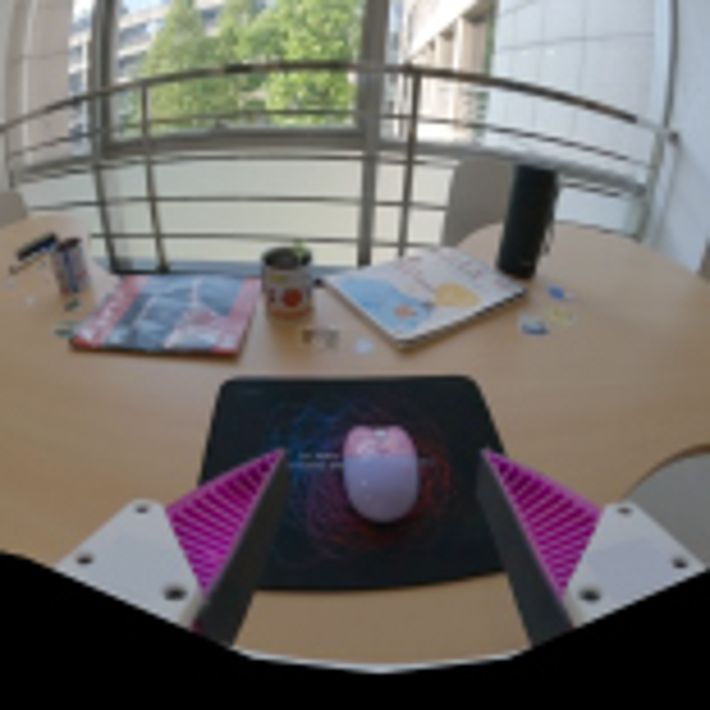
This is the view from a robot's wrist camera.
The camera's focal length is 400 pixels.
### Let me know the depth of the spot at (693, 442). Give it in millimeters.
Approx. 367 millimeters.

### what's the gap in depth from the spot at (71, 286) to the spot at (318, 93)
Give it in millimeters.
Approx. 928 millimeters.

### distance camera the spot at (428, 538)
Give it in millimeters.
Approx. 314 millimeters.

### How far is the spot at (249, 300) from me, looking through this camera (millimeters)?
Approx. 589 millimeters.

### Compute the depth of the spot at (606, 167) in camera coordinates. Give it in millimeters.
Approx. 1614 millimeters.

